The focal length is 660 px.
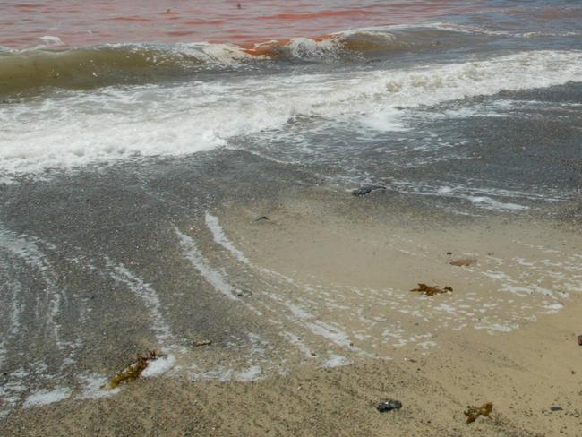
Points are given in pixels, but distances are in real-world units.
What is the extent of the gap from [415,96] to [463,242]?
492 cm

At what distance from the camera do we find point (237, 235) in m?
4.62

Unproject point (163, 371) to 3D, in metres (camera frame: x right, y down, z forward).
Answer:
(-0.60, 0.72, 3.08)

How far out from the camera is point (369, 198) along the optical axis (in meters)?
5.30

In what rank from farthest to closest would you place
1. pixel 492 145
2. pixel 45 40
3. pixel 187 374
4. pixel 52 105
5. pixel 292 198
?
1. pixel 45 40
2. pixel 52 105
3. pixel 492 145
4. pixel 292 198
5. pixel 187 374

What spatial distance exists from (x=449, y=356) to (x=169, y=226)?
245 centimetres

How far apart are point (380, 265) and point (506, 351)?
3.75 feet

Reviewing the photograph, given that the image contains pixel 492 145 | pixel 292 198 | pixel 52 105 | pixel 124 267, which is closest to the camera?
pixel 124 267

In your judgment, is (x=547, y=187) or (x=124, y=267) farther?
(x=547, y=187)

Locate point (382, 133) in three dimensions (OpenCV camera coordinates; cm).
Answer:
(101, -93, 721)

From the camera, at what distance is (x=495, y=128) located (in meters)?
7.27

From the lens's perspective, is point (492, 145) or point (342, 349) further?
point (492, 145)

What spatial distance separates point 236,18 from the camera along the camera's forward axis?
1756 cm

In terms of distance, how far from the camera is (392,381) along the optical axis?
2932 mm

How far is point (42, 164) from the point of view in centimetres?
616

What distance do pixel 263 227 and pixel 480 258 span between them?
5.07 feet

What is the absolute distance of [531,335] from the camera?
323 centimetres

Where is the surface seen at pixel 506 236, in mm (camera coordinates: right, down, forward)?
(1469, 125, 4477)

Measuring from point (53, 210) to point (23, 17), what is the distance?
44.0 ft

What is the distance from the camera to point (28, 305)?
3699 millimetres

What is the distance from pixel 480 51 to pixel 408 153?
784 centimetres

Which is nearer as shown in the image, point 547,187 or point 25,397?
point 25,397

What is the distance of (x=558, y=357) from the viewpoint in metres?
3.05
